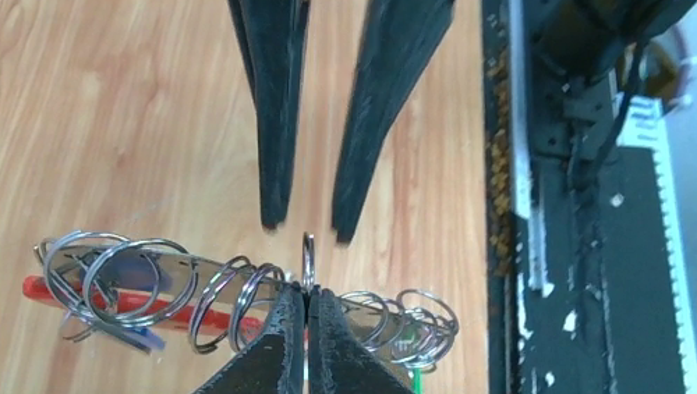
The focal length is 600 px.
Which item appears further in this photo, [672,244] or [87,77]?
[672,244]

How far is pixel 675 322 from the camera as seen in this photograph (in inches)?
17.06

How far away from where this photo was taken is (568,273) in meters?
0.44

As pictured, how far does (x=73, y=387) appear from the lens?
342mm

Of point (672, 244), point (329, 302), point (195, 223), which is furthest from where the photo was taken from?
point (672, 244)

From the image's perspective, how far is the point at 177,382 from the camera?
1.164 ft

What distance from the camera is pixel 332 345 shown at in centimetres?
10.3

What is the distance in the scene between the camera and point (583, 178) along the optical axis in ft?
1.52

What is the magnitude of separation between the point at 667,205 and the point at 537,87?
0.441 feet

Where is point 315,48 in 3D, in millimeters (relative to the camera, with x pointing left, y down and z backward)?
(27, -116, -479)

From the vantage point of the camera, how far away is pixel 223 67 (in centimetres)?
45.5

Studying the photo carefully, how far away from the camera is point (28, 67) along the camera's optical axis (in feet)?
1.39

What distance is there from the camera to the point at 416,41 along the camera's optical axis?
0.420ft

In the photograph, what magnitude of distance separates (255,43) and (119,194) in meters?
0.30

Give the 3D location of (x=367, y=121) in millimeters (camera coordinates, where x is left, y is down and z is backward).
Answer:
(-4, -16, -134)

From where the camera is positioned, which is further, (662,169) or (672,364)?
(662,169)

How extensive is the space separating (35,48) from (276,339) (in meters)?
0.41

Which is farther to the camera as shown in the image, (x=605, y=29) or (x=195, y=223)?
(x=605, y=29)

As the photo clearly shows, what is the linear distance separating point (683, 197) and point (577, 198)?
0.09 m

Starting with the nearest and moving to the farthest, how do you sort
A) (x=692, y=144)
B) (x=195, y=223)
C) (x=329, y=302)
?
(x=329, y=302), (x=195, y=223), (x=692, y=144)

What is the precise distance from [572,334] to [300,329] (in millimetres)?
351

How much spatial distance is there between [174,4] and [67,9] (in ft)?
0.26

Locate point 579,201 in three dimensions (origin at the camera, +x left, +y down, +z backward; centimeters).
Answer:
(-17.3, 0.4, -46.4)
